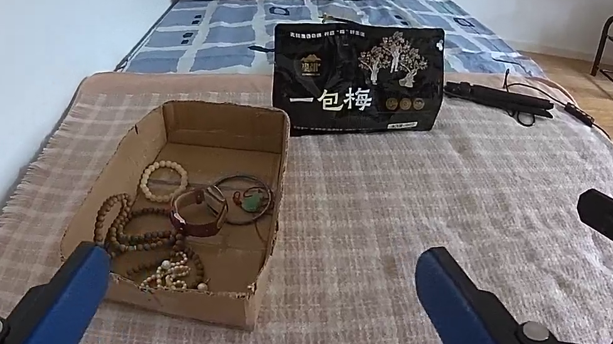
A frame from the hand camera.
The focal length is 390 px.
Input: Can you estimate how wide the black snack pouch actually is? [centimeters] Just the number.
Output: 14
Input: What distance separates the cardboard box at (216, 141) from the black snack pouch at (348, 76)? [centimeters] Just the number.
Output: 19
Input: What is the depth value of the cardboard box at (216, 141)? [centimeters] Just the number.
Output: 49
